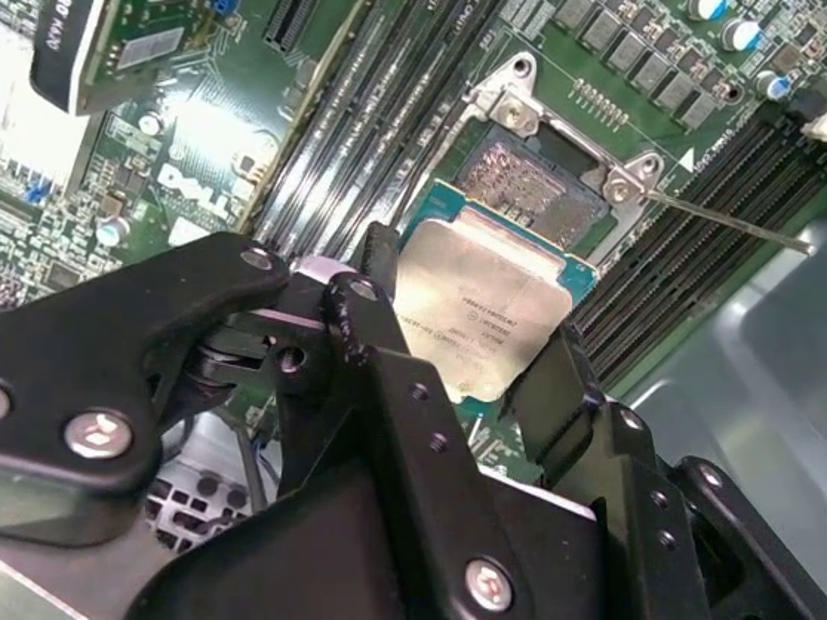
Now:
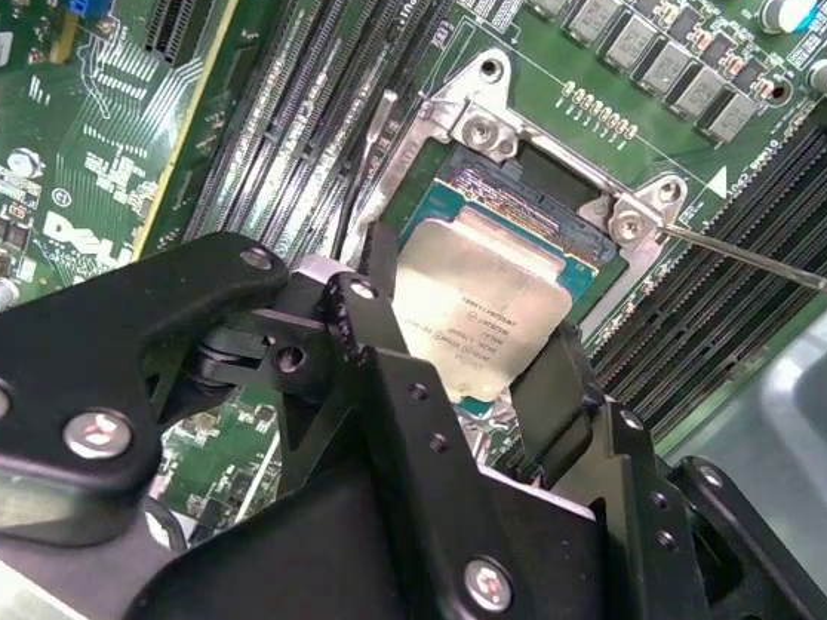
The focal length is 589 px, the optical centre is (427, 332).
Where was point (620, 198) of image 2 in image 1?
[613, 168]
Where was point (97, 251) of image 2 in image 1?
[199, 197]
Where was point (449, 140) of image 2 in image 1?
[487, 119]
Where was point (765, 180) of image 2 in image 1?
[721, 159]
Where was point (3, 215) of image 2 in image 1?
[127, 165]
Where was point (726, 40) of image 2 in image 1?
[696, 53]
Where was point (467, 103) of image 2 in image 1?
[503, 91]
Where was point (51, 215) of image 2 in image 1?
[166, 166]
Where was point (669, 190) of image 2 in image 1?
[650, 165]
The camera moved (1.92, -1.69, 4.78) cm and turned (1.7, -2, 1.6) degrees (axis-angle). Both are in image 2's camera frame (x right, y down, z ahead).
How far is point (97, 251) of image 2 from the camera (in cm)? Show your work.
In image 1: (199, 197)
Lens distortion: small
With the camera's turn undone = (199, 197) rotated by (-1.7, 2, -1.6) degrees = (220, 223)
Parallax in x = 220 − 97 = 123 px
Pixels from centre = 220 − 427 = -207 px
Depth = (focal length × move right − pixels from centre × move ahead) ÷ parallax = (589 × 1.92 − (-207) × 4.78) ÷ 123 = (1130.88 − (-989.46)) ÷ 123 = 2120.34 ÷ 123 = 17.2 cm
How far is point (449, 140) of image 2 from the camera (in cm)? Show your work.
In image 1: (487, 119)
Lens distortion: small
With the camera's turn undone = (487, 119) rotated by (-1.7, 2, -1.6) degrees = (501, 136)
Parallax in x = 501 − 449 = 52 px
Pixels from centre = 501 − 427 = 74 px
Depth = (focal length × move right − pixels from centre × move ahead) ÷ parallax = (589 × 1.92 − 74 × 4.78) ÷ 52 = (1130.88 − 353.72) ÷ 52 = 777.16 ÷ 52 = 14.9 cm
